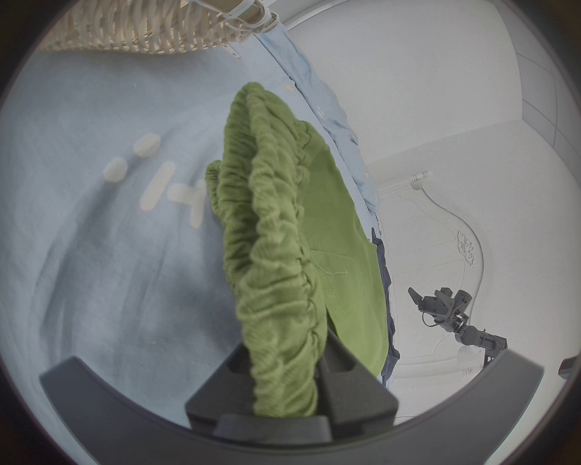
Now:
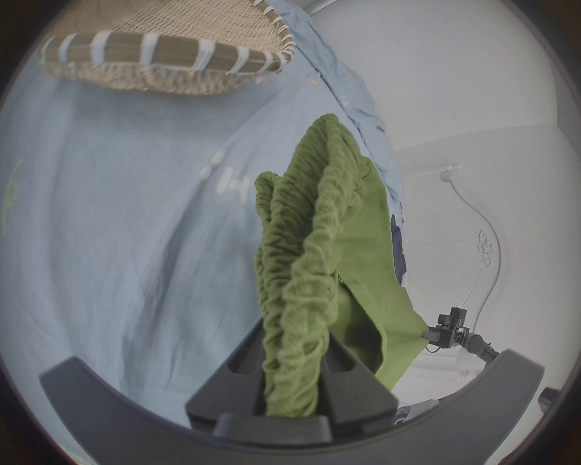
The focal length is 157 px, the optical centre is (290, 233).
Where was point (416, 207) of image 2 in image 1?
[391, 217]
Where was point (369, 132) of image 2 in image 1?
[345, 144]
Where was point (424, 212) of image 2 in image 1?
[399, 221]
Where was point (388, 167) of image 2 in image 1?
[364, 179]
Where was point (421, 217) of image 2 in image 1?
[398, 226]
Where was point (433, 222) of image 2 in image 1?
[410, 230]
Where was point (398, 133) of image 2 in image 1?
[366, 148]
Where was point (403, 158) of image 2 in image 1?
[372, 171]
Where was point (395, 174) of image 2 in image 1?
[371, 186]
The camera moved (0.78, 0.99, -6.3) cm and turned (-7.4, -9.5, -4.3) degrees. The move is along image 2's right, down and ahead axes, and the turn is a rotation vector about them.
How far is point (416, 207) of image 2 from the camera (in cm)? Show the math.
Match in image 1: (391, 217)
Lens distortion: too large to triangulate
Estimated depth ≈ 95.9 cm
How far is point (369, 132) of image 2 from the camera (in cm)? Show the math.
Match in image 1: (345, 144)
Lens distortion: too large to triangulate
Estimated depth ≈ 50.0 cm
